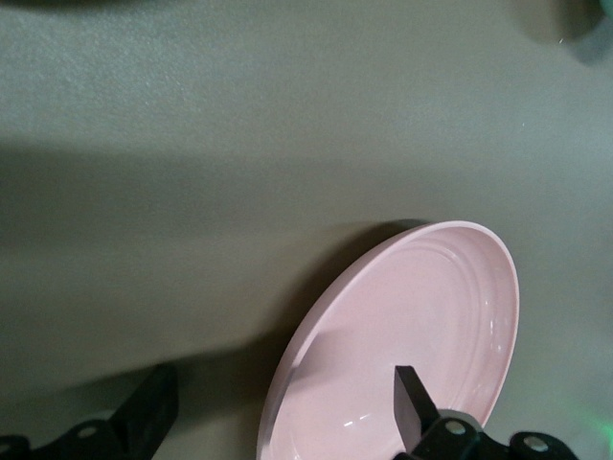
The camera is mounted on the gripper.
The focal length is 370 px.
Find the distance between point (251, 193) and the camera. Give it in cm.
14.5 cm
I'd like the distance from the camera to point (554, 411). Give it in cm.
43.2 cm
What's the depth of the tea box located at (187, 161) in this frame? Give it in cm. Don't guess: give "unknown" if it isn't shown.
unknown
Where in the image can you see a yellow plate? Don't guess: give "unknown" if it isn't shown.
unknown
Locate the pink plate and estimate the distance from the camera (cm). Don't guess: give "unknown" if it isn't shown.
(402, 345), 22.3 cm
